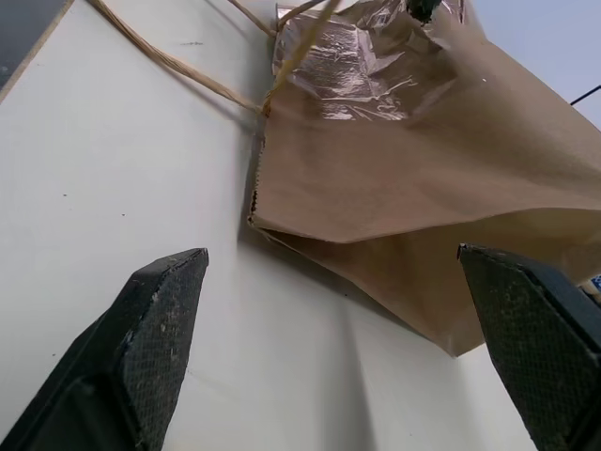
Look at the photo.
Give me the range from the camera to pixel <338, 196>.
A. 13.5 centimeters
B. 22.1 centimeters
A.
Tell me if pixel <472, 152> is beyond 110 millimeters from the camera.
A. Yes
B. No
A.
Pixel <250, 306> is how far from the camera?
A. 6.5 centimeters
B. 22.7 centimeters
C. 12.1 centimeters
C.
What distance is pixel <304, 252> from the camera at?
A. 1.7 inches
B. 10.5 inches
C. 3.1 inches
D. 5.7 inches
D.
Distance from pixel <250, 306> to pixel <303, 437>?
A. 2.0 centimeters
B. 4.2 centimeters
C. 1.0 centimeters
B.
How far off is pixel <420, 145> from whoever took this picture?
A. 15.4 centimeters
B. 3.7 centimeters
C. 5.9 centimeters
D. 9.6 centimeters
A.
